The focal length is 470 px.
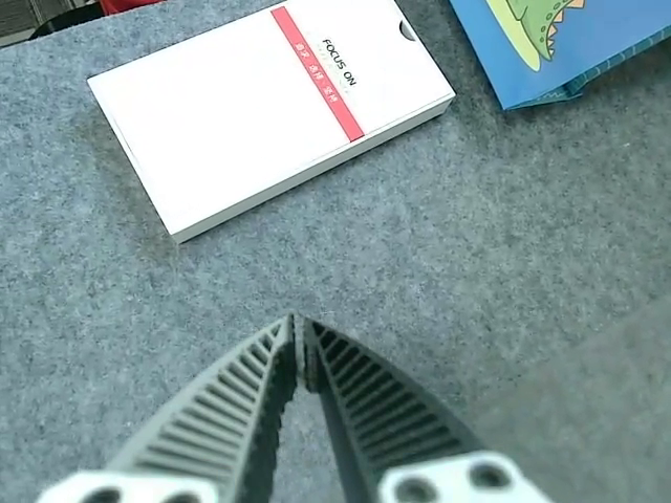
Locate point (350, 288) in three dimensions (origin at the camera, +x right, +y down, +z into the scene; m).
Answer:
(0.009, 0.022, 0.277)

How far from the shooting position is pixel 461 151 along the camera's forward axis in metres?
0.31

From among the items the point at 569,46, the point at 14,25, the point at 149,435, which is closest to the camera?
the point at 149,435

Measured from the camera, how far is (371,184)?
0.968ft

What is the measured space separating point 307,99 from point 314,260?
95 mm

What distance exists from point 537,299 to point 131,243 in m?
0.24

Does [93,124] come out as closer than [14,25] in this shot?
Yes

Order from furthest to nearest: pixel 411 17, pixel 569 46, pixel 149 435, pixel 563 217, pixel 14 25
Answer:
pixel 14 25
pixel 411 17
pixel 563 217
pixel 569 46
pixel 149 435

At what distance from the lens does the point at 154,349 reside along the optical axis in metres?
0.25

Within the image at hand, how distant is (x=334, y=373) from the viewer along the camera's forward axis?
4.26 inches

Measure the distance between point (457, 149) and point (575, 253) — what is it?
100mm

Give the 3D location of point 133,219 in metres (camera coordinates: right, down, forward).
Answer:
(-0.114, -0.018, 0.269)

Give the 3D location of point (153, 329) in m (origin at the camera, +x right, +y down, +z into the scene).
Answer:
(-0.098, 0.042, 0.256)

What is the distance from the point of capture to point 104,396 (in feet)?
0.80

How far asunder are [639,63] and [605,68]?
0.298 feet

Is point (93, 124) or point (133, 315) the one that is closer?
point (133, 315)

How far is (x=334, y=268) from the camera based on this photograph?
279 mm

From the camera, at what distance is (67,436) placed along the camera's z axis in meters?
0.24

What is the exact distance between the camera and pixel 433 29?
330 millimetres

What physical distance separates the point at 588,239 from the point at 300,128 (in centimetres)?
19.7

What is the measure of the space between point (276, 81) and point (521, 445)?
0.829 ft

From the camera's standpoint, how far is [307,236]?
0.923 ft
